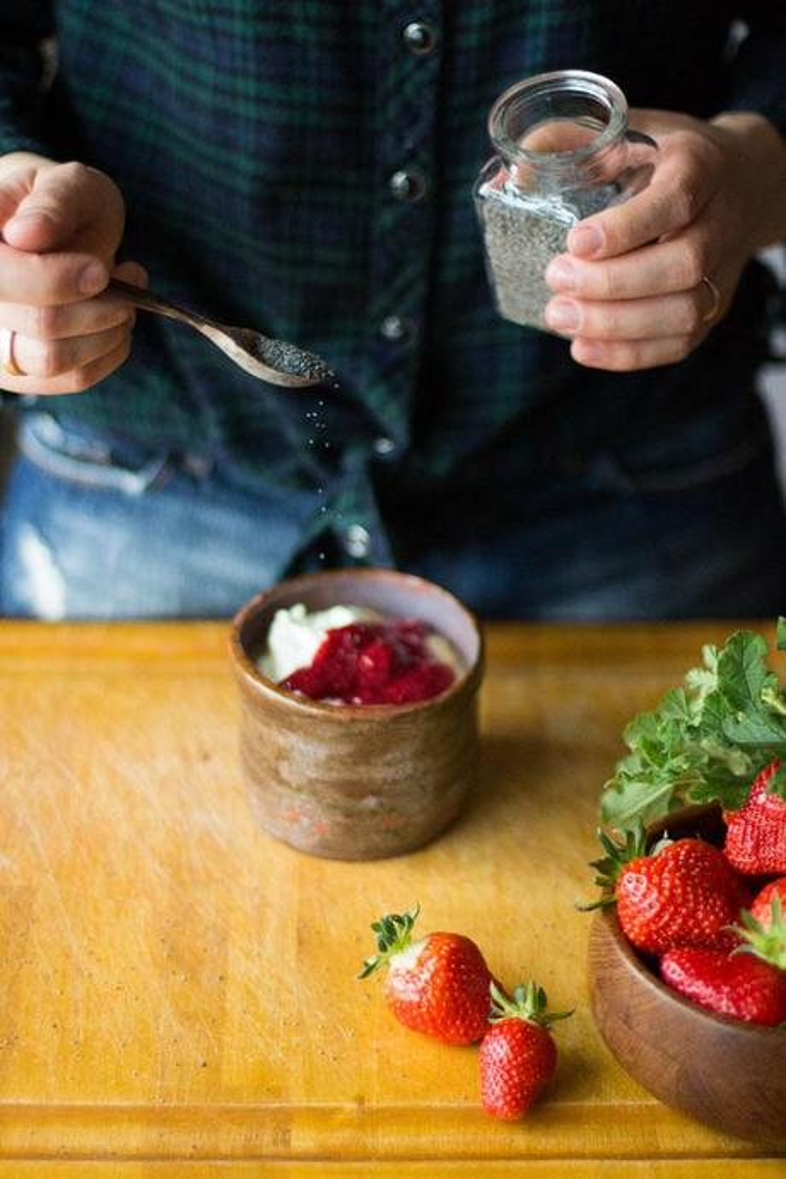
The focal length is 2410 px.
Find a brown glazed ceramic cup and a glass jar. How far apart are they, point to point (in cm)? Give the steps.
Brown glazed ceramic cup: at (354, 744), depth ≈ 82.1 cm
Glass jar: at (552, 176), depth ≈ 81.2 cm
Gap in the image plane ≈ 20.3 cm
Depth gap = 82.1 - 81.2 = 0.9 cm
Distance = √(gap in the image plane² + depth gap²) = √(20.3² + 0.9²) = 20.3 cm
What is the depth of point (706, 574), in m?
1.05
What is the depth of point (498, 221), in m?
0.83
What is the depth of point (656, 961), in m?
0.76
